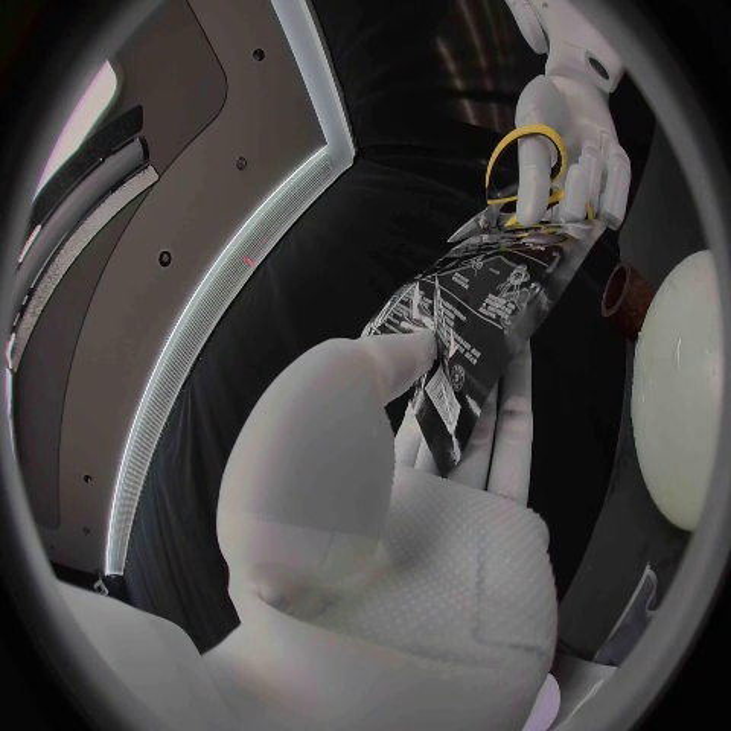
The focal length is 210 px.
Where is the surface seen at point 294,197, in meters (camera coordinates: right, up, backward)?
(-0.455, 0.825, -1.089)

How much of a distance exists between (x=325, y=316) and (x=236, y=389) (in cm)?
49.1

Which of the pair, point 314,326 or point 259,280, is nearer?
point 314,326

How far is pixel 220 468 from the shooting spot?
2.361 ft

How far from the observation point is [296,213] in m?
1.14

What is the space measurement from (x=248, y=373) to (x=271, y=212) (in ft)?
2.60

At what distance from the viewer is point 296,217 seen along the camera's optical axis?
3.772 feet

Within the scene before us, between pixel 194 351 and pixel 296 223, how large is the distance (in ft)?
2.98

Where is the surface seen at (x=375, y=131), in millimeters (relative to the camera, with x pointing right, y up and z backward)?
(46, 1114, -954)

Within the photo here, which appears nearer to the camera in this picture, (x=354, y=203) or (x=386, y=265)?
(x=386, y=265)

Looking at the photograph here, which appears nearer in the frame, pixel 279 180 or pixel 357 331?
pixel 357 331

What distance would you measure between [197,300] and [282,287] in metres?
0.57

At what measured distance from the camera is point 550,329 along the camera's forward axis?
0.53 m

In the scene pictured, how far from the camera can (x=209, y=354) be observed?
3.266ft

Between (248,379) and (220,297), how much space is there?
0.56 metres

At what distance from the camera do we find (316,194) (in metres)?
1.16

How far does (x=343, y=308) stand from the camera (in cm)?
79.5

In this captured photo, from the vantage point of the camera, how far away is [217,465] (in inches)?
28.71

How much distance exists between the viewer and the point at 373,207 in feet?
3.15

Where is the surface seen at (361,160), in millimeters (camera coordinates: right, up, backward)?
(-43, 1121, -1179)

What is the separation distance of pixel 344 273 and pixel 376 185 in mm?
555
